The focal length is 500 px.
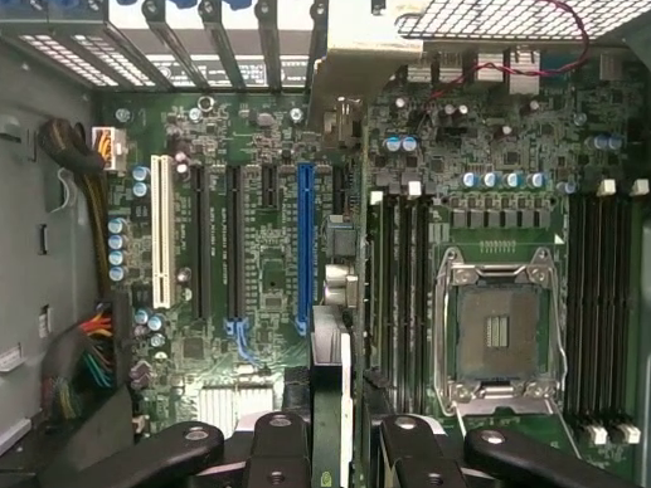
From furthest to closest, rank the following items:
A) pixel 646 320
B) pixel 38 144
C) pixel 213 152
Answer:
1. pixel 646 320
2. pixel 213 152
3. pixel 38 144

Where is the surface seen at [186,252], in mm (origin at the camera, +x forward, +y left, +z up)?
(287, 81, -5)

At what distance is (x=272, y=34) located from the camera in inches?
7.59

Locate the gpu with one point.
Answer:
[331,478]

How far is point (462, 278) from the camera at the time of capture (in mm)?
299

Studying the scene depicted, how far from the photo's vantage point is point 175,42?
201mm

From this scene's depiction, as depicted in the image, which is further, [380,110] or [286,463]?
[380,110]

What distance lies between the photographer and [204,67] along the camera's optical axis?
24.1cm

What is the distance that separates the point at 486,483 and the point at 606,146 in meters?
0.27

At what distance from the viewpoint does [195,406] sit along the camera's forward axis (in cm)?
29.4

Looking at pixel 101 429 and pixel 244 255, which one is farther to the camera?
pixel 244 255

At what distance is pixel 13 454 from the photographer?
18.8 cm

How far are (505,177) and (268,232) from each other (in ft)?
0.47

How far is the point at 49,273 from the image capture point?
0.23 metres

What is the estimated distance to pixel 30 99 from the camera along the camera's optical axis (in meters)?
0.21

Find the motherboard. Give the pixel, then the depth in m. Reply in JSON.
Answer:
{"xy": [268, 263], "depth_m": 0.292}

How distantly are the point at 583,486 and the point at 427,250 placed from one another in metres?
0.21

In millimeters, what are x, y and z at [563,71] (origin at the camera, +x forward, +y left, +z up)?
(290, -140, 102)

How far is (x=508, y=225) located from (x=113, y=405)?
24.1 centimetres
